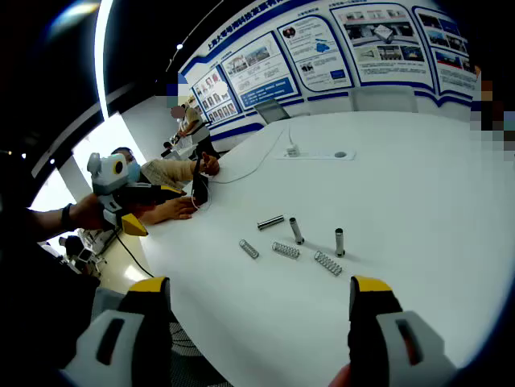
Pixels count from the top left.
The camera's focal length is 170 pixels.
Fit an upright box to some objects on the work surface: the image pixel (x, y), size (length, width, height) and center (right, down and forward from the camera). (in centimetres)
- metal pin: [339, 251], [1.2, 1.1, 5.5], [12.1, 7.4, 21.8] cm

